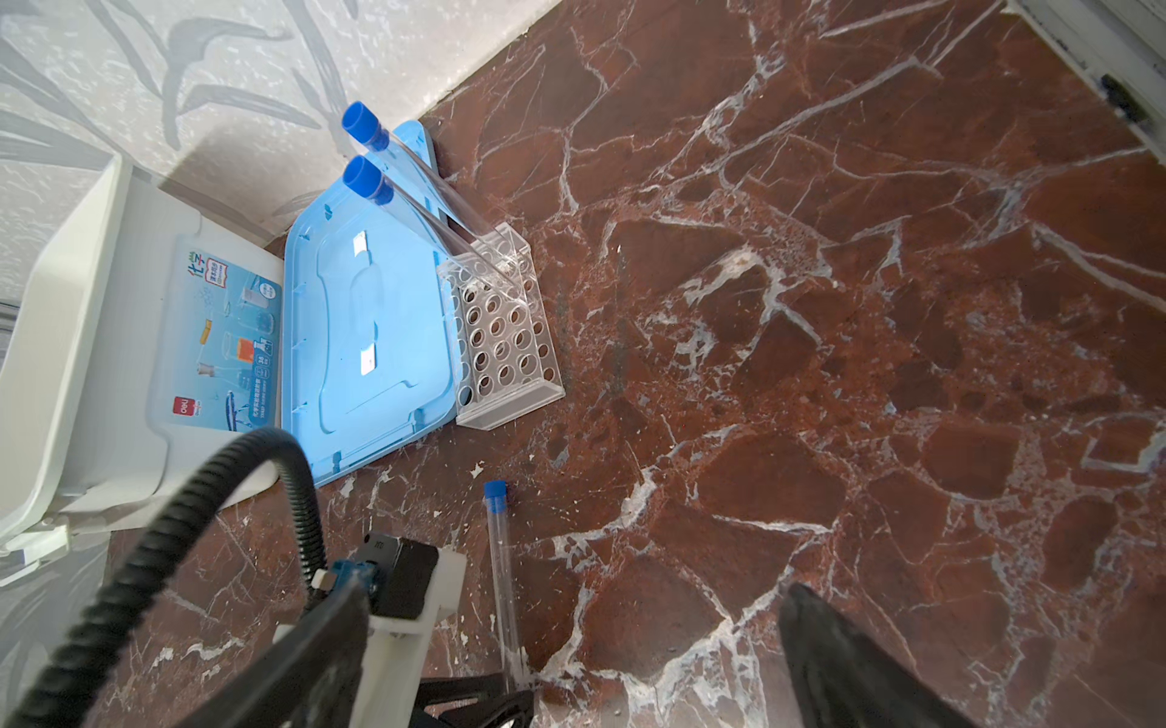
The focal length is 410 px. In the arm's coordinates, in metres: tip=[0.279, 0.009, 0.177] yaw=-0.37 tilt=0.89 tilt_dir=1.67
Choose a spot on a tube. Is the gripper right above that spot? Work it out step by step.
Tube: at (516, 676)
Going straight down, the gripper lands at: (706, 541)
Gap right in the image ≈ -0.130 m
Gap up in the image ≈ -0.084 m
Image right, in the arm's axes = (cos(yaw), sin(yaw)) = (cos(-0.37), sin(-0.37)) = (0.932, -0.362)
Image up, in the arm's axes = (-sin(yaw), cos(yaw)) = (0.362, 0.932)
Move = gap right · image right + gap up · image up = -0.130 · (0.932, -0.362) + (-0.084) · (0.362, 0.932) = (-0.152, -0.031) m
Target = tip + move = (0.279, 0.009) + (-0.152, -0.031) = (0.127, -0.022) m
Length of the move = √((-0.152)² + (-0.031)²) = 0.155 m
Lined up (within 0.02 m)? 0.155 ≥ 0.02, so no
